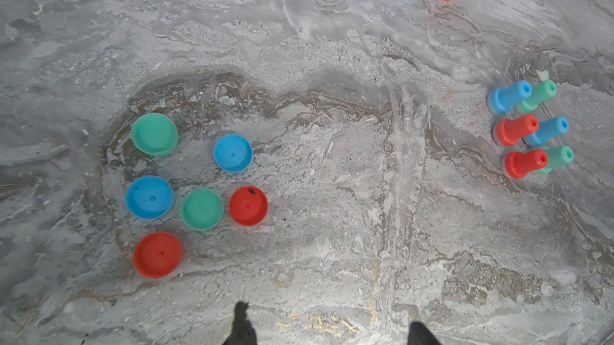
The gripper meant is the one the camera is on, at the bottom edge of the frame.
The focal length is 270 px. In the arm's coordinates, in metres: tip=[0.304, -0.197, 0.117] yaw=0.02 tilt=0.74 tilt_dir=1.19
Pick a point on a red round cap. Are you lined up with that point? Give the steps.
Red round cap: pixel (158, 255)
Spot straight below the gripper: (283, 291)
Error right in the image ~ -0.081 m
Error up in the image ~ 0.026 m
Image right, in the arm's axes = (cos(yaw), sin(yaw)) = (cos(0.02), sin(0.02)) = (1.000, 0.020)
Image up, in the arm's axes = (-sin(yaw), cos(yaw)) = (-0.020, 1.000)
Move = error right * image right + error up * image up = -0.081 * (1.000, 0.020) + 0.026 * (-0.020, 1.000) = (-0.082, 0.024) m
Target = tip + move = (0.304, -0.197) + (-0.082, 0.024) = (0.222, -0.173) m
Distance to move = sqrt((-0.082)**2 + 0.024**2) = 0.085 m
Lined up (within 0.02 m)? 0.085 >= 0.02, so no
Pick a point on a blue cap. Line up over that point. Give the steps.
Blue cap: pixel (149, 197)
Spot straight below the gripper: (283, 291)
Error right in the image ~ -0.088 m
Error up in the image ~ 0.060 m
Image right, in the arm's axes = (cos(yaw), sin(yaw)) = (cos(0.02), sin(0.02)) = (1.000, 0.020)
Image up, in the arm's axes = (-sin(yaw), cos(yaw)) = (-0.020, 1.000)
Move = error right * image right + error up * image up = -0.088 * (1.000, 0.020) + 0.060 * (-0.020, 1.000) = (-0.089, 0.058) m
Target = tip + move = (0.304, -0.197) + (-0.089, 0.058) = (0.215, -0.139) m
Distance to move = sqrt((-0.089)**2 + 0.058**2) = 0.106 m
Lined up before the move (within 0.02 m)? 0.106 >= 0.02, so no
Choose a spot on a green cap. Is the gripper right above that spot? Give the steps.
Green cap: pixel (152, 132)
Spot straight below the gripper: (283, 291)
Error right in the image ~ -0.091 m
Error up in the image ~ 0.101 m
Image right, in the arm's axes = (cos(yaw), sin(yaw)) = (cos(0.02), sin(0.02)) = (1.000, 0.020)
Image up, in the arm's axes = (-sin(yaw), cos(yaw)) = (-0.020, 1.000)
Move = error right * image right + error up * image up = -0.091 * (1.000, 0.020) + 0.101 * (-0.020, 1.000) = (-0.093, 0.099) m
Target = tip + move = (0.304, -0.197) + (-0.093, 0.099) = (0.211, -0.098) m
Distance to move = sqrt((-0.093)**2 + 0.099**2) = 0.136 m
Lined up (within 0.02 m)? 0.136 >= 0.02, so no
